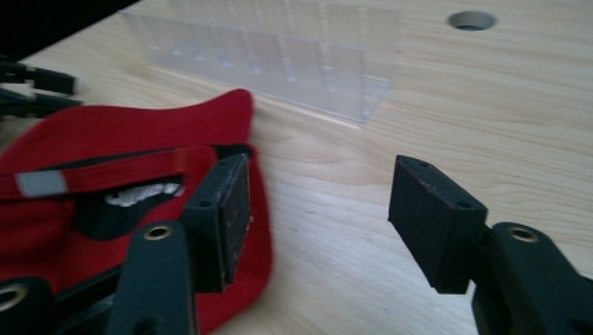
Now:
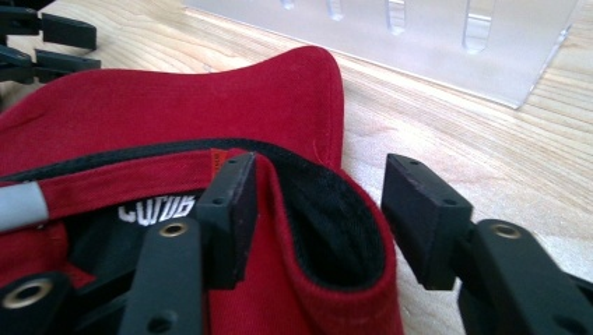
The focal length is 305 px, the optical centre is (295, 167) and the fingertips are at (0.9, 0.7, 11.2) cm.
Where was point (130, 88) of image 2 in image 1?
[113, 117]
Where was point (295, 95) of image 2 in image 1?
[229, 119]
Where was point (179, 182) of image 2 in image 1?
[154, 172]
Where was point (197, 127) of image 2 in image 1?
[163, 142]
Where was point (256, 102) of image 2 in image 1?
[204, 124]
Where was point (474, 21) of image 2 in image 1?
[328, 73]
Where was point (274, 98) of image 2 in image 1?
[216, 121]
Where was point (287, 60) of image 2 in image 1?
[225, 98]
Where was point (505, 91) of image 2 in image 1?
[353, 112]
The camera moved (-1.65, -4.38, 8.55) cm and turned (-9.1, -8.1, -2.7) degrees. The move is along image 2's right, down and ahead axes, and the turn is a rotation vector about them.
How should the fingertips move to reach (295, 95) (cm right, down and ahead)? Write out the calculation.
Match in image 1: (229, 119)
Lens distortion: small
Without the rotation = (229, 119) rotated by (9.1, 8.1, 2.7) degrees = (275, 67)
Shift in y = 67 − 95 = -28 px
Pixels from centre = 67 − 167 = -100 px
Depth = (focal length × move down − pixels from centre × move ahead) / shift = (305 × (-4.38) − (-100) × 8.55) / (-28) = (-1335.9 − (-855)) / (-28) = -480.9 / (-28) = 17.2 cm
Right of the camera = (x − centre x) × depth / focal length = (295 − 295) × 17.2 / 305 = 0.0 cm
Down from the camera = (y − centre y) × depth / focal length = (95 − 167) × 17.2 / 305 = -4.1 cm
From the fingertips = (right, down, depth) − fingertips = (0.0, -4.1, 17.2) − (0.9, 0.7, 11.2) = (-0.9, -4.8, 6.0) cm
Between the fingers? no
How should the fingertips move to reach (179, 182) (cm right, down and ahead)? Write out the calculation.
Match in image 1: (154, 172)
Lens distortion: small
Without the rotation = (154, 172) rotated by (9.1, 8.1, 2.7) degrees = (203, 119)
Shift in y = 119 − 182 = -63 px
Pixels from centre = 119 − 167 = -48 px
Depth = (focal length × move down − pixels from centre × move ahead) / shift = (305 × (-4.38) − (-48) × 8.55) / (-63) = (-1335.9 − (-410.4)) / (-63) = -925.5 / (-63) = 14.7 cm
Right of the camera = (x − centre x) × depth / focal length = (179 − 295) × 14.7 / 305 = -5.6 cm
Down from the camera = (y − centre y) × depth / focal length = (182 − 167) × 14.7 / 305 = 0.7 cm
From the fingertips = (right, down, depth) − fingertips = (-5.6, 0.7, 14.7) − (0.9, 0.7, 11.2) = (-6.5, 0.0, 3.5) cm
Between the fingers? no
